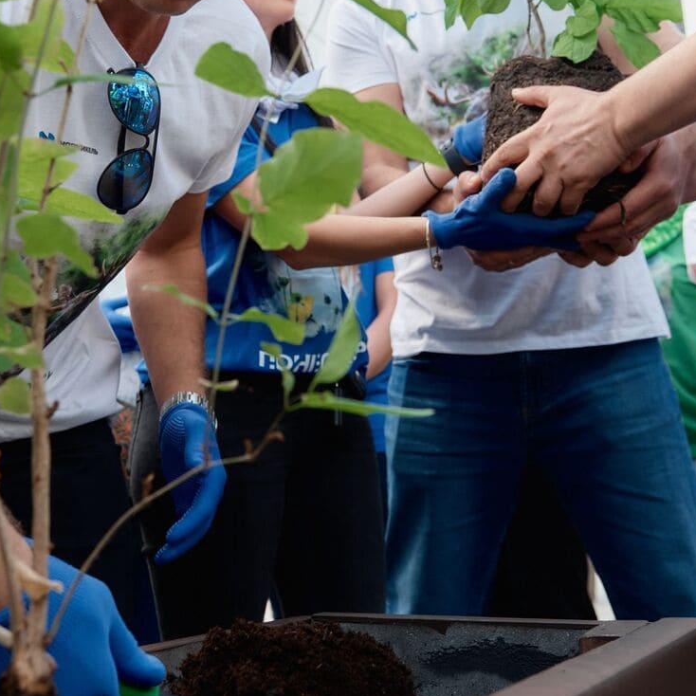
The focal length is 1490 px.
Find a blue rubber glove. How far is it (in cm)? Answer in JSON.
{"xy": [201, 488], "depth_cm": 139.1}
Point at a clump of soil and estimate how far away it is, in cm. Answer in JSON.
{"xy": [529, 115], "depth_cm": 164.9}
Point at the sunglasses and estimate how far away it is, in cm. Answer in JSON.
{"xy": [134, 121], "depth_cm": 142.2}
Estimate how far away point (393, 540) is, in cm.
181.1
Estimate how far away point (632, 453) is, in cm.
173.6
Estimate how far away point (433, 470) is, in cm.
177.2
